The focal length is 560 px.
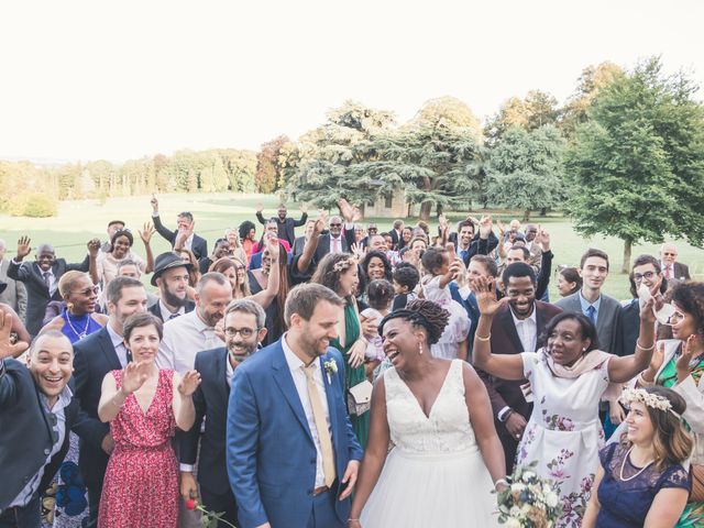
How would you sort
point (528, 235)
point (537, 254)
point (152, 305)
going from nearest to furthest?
1. point (152, 305)
2. point (537, 254)
3. point (528, 235)

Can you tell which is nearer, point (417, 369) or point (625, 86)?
point (417, 369)

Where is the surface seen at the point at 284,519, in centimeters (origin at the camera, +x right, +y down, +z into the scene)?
(-37, 140, 307)

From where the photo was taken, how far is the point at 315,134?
45125mm

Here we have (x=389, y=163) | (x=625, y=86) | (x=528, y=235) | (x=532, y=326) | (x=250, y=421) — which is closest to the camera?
(x=250, y=421)

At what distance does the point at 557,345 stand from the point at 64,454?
337 centimetres

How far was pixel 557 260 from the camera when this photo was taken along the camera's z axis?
26344 millimetres

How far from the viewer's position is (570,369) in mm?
3908

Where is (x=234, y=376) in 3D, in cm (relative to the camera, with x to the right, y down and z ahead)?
(-65, 63, 312)

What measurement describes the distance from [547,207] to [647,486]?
42738 mm

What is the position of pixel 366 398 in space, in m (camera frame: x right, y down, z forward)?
(0.11, 0.98, 4.08)

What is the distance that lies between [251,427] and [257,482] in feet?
1.10

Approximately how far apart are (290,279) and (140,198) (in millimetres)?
55039

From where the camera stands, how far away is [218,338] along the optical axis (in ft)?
14.3

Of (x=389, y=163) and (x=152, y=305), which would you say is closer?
(x=152, y=305)

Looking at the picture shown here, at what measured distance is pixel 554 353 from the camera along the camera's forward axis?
3.92 meters

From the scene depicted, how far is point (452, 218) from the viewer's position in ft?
141

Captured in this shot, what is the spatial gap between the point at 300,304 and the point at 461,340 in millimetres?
2811

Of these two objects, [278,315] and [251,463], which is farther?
[278,315]

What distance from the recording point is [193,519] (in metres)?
3.79

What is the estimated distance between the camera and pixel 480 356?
397 centimetres

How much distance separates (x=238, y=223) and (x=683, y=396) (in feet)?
126

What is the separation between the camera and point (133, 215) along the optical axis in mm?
43438
